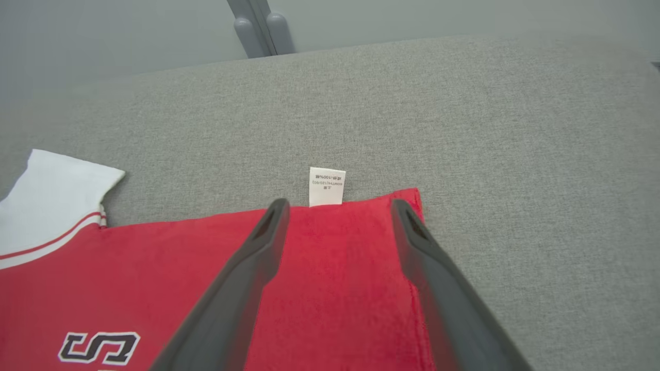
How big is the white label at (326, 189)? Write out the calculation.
Physical span ≈ 2.8 cm
Opposite edges: (326, 205), (327, 169)
Span in pixels = sqrt((327 - 326)^2 + (205 - 169)^2) = 36 px
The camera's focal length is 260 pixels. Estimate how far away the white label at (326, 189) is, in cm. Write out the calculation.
Distance from the camera = focal length * physical span / span in pixels = 260 * 2.8 / 36 = 20.2 cm
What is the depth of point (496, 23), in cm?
48.8
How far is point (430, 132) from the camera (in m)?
0.222
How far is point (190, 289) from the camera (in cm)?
18.4
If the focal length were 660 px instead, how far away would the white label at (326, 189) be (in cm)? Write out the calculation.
Distance from the camera = focal length * physical span / span in pixels = 660 * 2.8 / 36 = 51.3 cm
